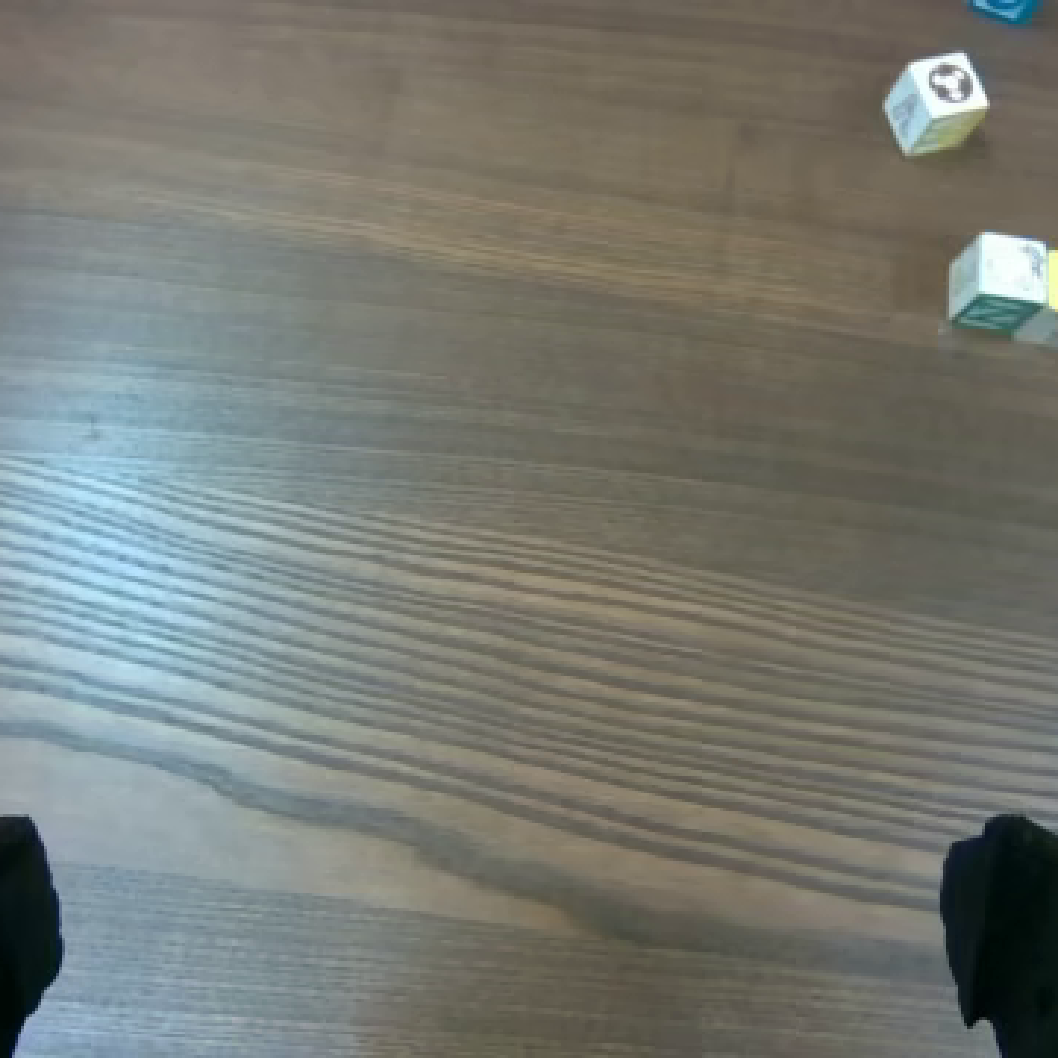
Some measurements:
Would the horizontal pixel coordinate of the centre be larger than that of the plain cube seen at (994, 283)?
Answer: no
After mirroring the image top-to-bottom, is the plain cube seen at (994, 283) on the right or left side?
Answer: right
